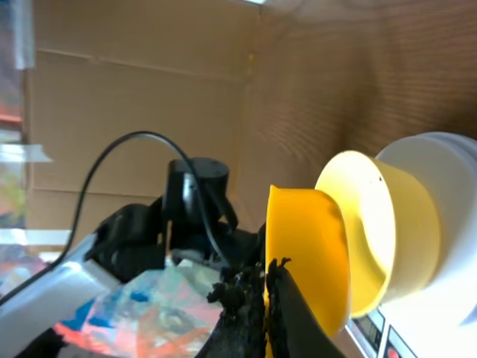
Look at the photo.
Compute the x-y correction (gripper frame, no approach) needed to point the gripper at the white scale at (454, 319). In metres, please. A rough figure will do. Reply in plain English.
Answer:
Aligning the claw with the white scale at (454, 319) in the tool frame takes 0.12 metres right and 0.09 metres down.
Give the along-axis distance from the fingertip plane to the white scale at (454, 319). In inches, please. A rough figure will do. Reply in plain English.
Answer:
In the gripper's forward direction, the gap from the tips to the white scale at (454, 319) measures 3 inches.
